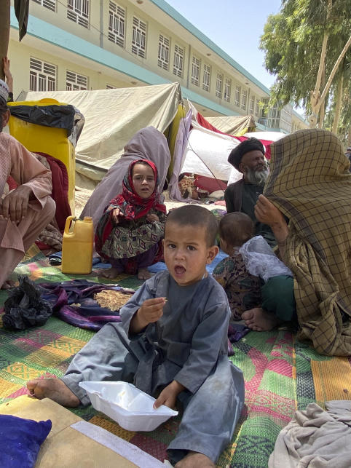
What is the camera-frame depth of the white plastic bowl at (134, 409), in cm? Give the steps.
Edge pixels: (79, 382), (156, 428)
Physical span across the view ≈ 34.0 cm
Span in the image = √((156 − 79)² + (428 − 382)²) = 90 px
Focal length ≈ 420 px
Depth = focal length × physical span / span in the image = 420 × 34.0 / 90 = 158.7 cm
